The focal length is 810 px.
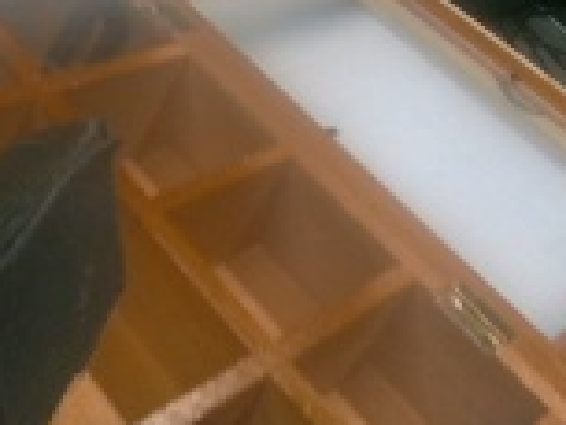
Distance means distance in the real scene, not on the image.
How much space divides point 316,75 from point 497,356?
205 mm

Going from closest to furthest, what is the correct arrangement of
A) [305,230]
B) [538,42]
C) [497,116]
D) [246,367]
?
[246,367] < [305,230] < [497,116] < [538,42]

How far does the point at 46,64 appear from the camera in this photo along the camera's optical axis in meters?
0.355

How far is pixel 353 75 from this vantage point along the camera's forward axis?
1.366ft

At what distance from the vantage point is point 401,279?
25.8 centimetres

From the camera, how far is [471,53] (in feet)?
1.414

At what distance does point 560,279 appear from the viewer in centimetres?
34.4

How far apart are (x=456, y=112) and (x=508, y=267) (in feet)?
0.353

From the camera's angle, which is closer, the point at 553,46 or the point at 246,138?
the point at 246,138

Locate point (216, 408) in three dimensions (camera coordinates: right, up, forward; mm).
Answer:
(-16, -50, 215)

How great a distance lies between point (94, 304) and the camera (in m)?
0.091

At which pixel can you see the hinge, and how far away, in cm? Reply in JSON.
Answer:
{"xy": [479, 315], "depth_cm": 25.5}

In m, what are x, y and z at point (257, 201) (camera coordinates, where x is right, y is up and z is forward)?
(-0.008, 0.005, 0.291)

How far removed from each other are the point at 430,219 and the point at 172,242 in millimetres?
146

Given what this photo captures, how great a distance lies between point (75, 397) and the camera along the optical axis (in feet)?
0.866

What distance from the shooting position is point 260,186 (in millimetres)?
286

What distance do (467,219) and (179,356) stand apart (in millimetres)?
158

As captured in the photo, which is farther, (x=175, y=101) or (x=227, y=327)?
(x=175, y=101)
